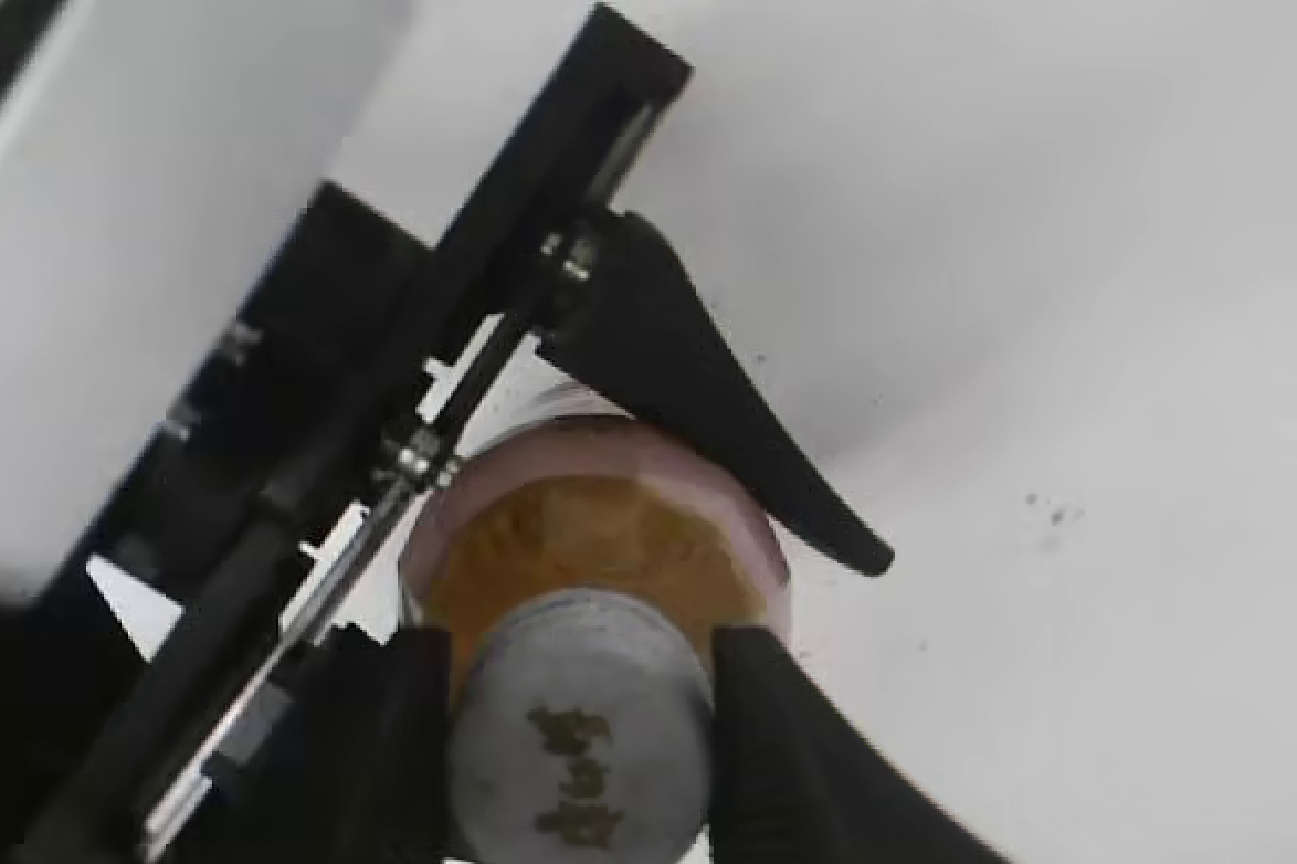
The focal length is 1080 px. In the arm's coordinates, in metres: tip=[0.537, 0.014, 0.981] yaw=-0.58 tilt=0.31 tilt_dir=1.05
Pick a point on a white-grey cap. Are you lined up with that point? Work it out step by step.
White-grey cap: at (580, 745)
Spot straight below the gripper: (585, 713)
Error right in the picture ≈ 0.000 m
Error up in the picture ≈ 0.001 m
Picture right, in the arm's axes = (cos(yaw), sin(yaw)) = (cos(-0.58), sin(-0.58)) = (0.836, -0.548)
Picture up, in the arm's axes = (-sin(yaw), cos(yaw)) = (0.548, 0.836)
Move = error right · picture right + error up · picture up = 0.000 · (0.836, -0.548) + 0.001 · (0.548, 0.836) = (0.001, 0.001) m
New position = tip + move = (0.537, 0.014) + (0.001, 0.001) = (0.538, 0.015) m
Length of the move = √(0.001² + 0.001²) = 0.001 m
Lined up (within 0.02 m)? 0.001 < 0.02, so yes
